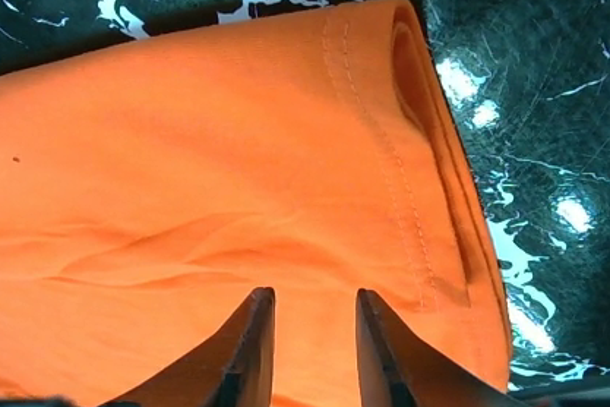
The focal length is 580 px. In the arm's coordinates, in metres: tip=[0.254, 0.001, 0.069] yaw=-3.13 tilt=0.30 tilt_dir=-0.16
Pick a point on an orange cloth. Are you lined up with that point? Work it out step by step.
Orange cloth: pixel (56, 232)
Spot straight below the gripper: (363, 165)
Offset right in the image ≈ -0.145 m
Offset up in the image ≈ -0.077 m
Image right, in the arm's axes = (cos(yaw), sin(yaw)) = (cos(-3.13), sin(-3.13)) = (-1.000, -0.012)
Image up, in the arm's axes = (-sin(yaw), cos(yaw)) = (0.012, -1.000)
Move = offset right × image right + offset up × image up = -0.145 × (-1.000, -0.012) + (-0.077) × (0.012, -1.000) = (0.144, 0.079) m
Target = tip + move = (0.254, 0.001) + (0.144, 0.079) = (0.398, 0.080) m
Length of the move = √(0.144² + 0.079²) = 0.164 m
Lined up (within 0.02 m)? 0.164 ≥ 0.02, so no
